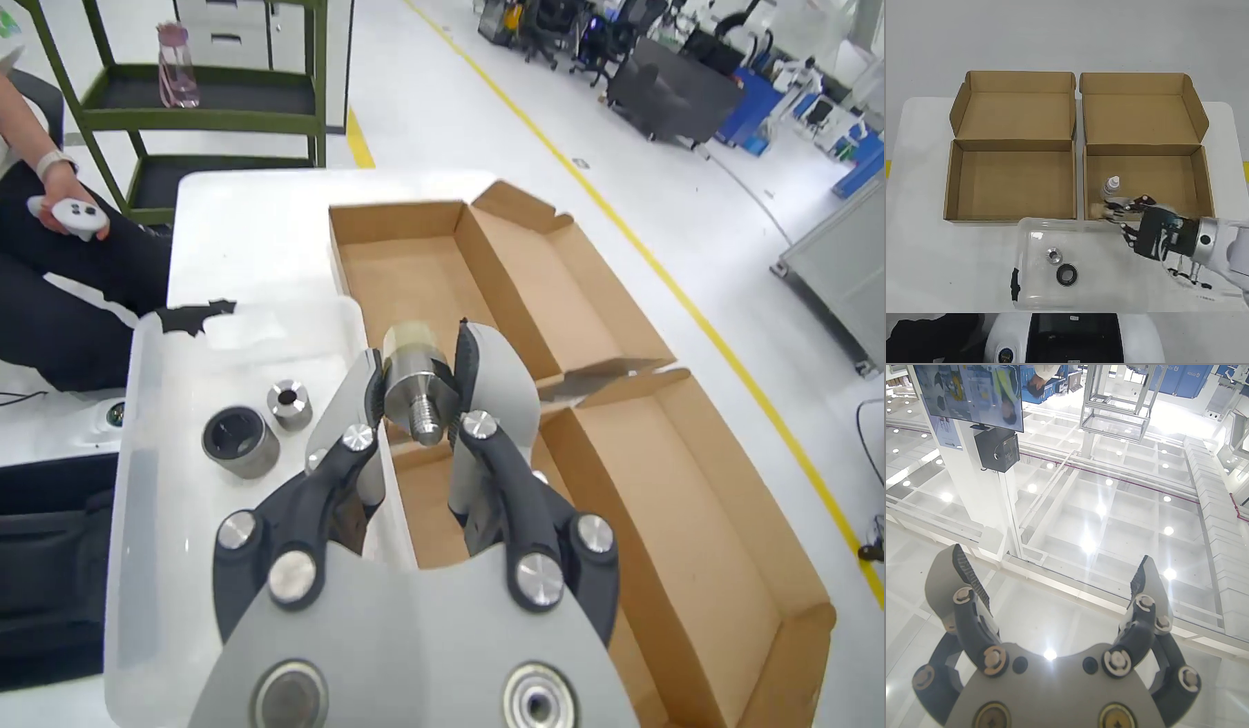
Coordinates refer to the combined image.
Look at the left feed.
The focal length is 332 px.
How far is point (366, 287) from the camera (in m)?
0.47
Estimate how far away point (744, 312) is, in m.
1.66
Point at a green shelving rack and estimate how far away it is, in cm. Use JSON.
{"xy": [200, 117], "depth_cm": 86.9}
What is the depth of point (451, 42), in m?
3.03
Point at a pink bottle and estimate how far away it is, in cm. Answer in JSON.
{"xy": [176, 66], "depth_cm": 86.2}
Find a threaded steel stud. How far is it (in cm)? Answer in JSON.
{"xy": [413, 389], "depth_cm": 10.8}
